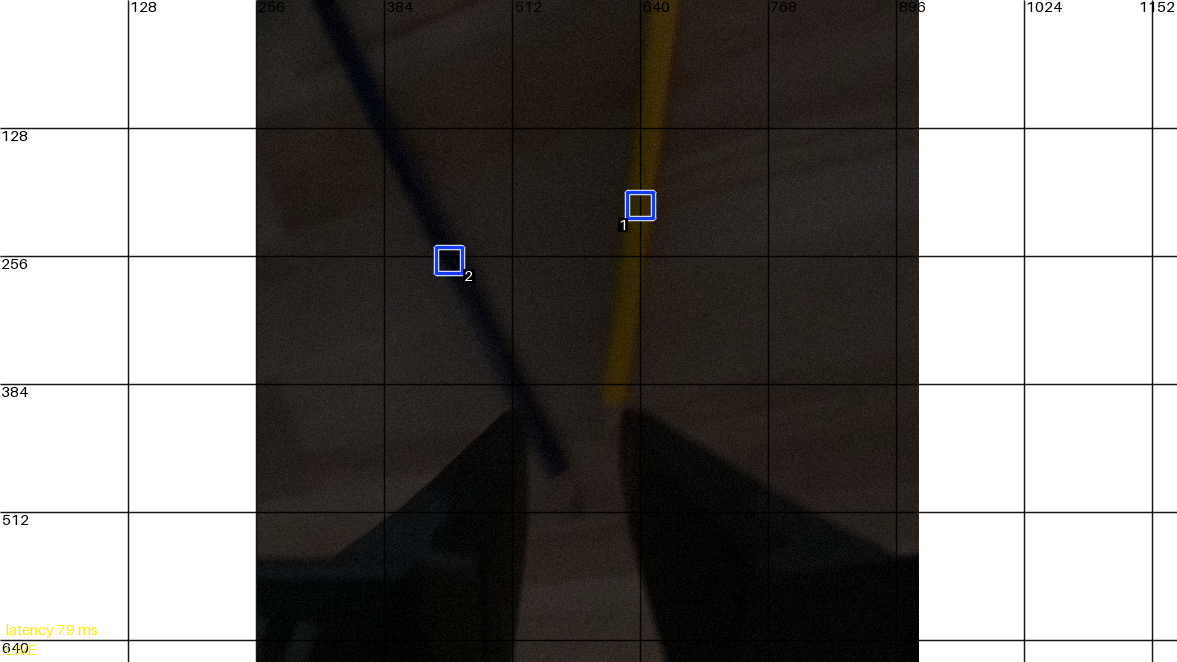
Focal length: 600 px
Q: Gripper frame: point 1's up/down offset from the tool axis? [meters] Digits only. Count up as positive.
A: +0.031
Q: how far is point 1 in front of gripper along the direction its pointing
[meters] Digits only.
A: 0.070
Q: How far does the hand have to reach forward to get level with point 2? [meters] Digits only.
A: 0.083
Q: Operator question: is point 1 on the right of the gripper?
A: Yes
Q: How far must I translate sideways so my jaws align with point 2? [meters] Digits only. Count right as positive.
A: -0.033
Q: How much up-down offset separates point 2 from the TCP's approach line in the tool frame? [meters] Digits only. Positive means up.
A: +0.012
